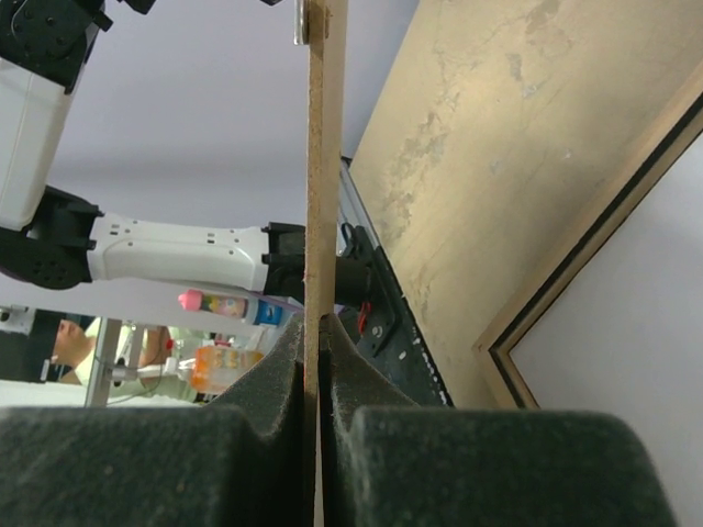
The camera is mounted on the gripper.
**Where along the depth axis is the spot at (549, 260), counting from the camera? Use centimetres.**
About 34.9 centimetres

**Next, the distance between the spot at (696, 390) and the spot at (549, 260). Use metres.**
About 0.120 metres

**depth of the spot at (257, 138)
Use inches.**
About 30.7 inches

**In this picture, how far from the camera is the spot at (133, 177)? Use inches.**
About 30.4 inches

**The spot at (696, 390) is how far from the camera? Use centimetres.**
About 26.0 centimetres

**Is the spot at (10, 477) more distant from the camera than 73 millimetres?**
No

